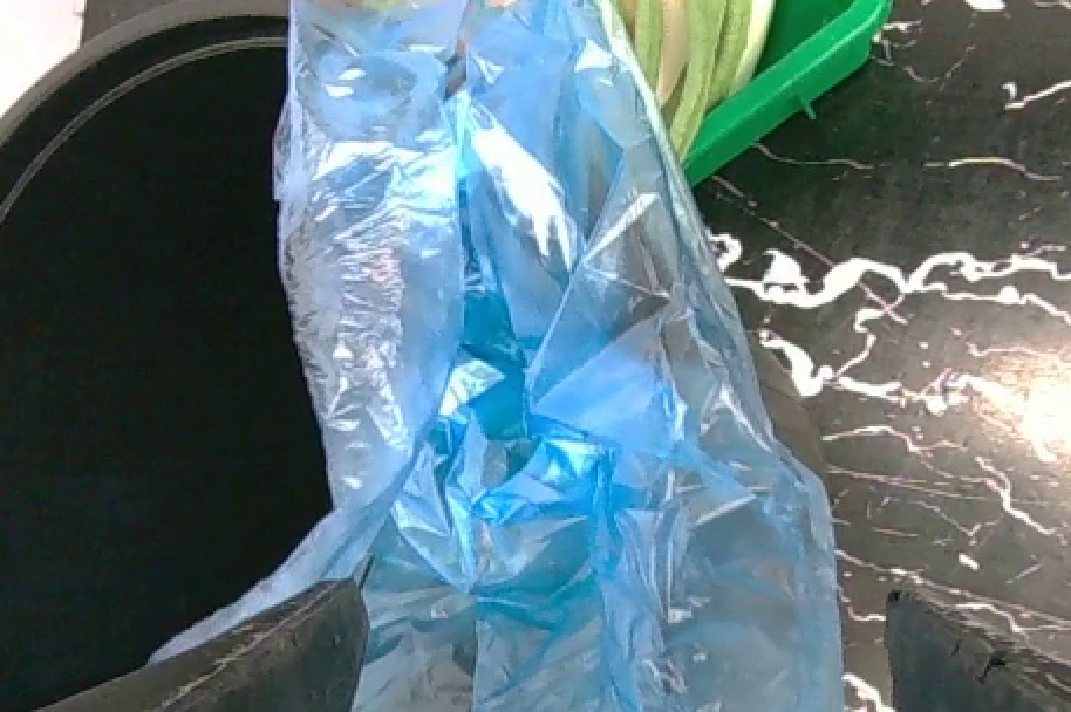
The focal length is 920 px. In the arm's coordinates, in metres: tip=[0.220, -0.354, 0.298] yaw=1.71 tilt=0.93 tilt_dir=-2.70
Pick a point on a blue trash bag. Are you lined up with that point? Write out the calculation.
Blue trash bag: at (580, 495)
Going straight down, the gripper lands at: (617, 597)
Offset right in the image ≈ -0.014 m
Offset up in the image ≈ 0.016 m
Image right, in the arm's axes = (cos(yaw), sin(yaw)) = (cos(1.71), sin(1.71)) = (-0.139, 0.990)
Image up, in the arm's axes = (-sin(yaw), cos(yaw)) = (-0.990, -0.139)
Move = offset right × image right + offset up × image up = -0.014 × (-0.139, 0.990) + 0.016 × (-0.990, -0.139) = (-0.014, -0.016) m
Target = tip + move = (0.220, -0.354) + (-0.014, -0.016) = (0.206, -0.370) m
Distance to move = √((-0.014)² + (-0.016)²) = 0.021 m
Lined up (within 0.02 m)? 0.021 ≥ 0.02, so no
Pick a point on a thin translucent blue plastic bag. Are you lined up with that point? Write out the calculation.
Thin translucent blue plastic bag: at (556, 448)
Going straight down, the gripper lands at: (617, 597)
Offset right in the image ≈ -0.017 m
Offset up in the image ≈ 0.025 m
Image right, in the arm's axes = (cos(yaw), sin(yaw)) = (cos(1.71), sin(1.71)) = (-0.139, 0.990)
Image up, in the arm's axes = (-sin(yaw), cos(yaw)) = (-0.990, -0.139)
Move = offset right × image right + offset up × image up = -0.017 × (-0.139, 0.990) + 0.025 × (-0.990, -0.139) = (-0.022, -0.020) m
Target = tip + move = (0.220, -0.354) + (-0.022, -0.020) = (0.198, -0.374) m
Distance to move = √((-0.022)² + (-0.020)²) = 0.030 m
Lined up (within 0.02 m)? 0.030 ≥ 0.02, so no
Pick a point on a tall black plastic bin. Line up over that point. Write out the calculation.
Tall black plastic bin: at (87, 380)
Going straight down, the gripper lands at: (617, 597)
Offset right in the image ≈ -0.203 m
Offset up in the image ≈ 0.050 m
Image right, in the arm's axes = (cos(yaw), sin(yaw)) = (cos(1.71), sin(1.71)) = (-0.139, 0.990)
Image up, in the arm's axes = (-sin(yaw), cos(yaw)) = (-0.990, -0.139)
Move = offset right × image right + offset up × image up = -0.203 × (-0.139, 0.990) + 0.050 × (-0.990, -0.139) = (-0.021, -0.208) m
Target = tip + move = (0.220, -0.354) + (-0.021, -0.208) = (0.199, -0.562) m
Distance to move = √((-0.021)² + (-0.208)²) = 0.209 m
Lined up before the move (within 0.02 m)? 0.209 ≥ 0.02, so no
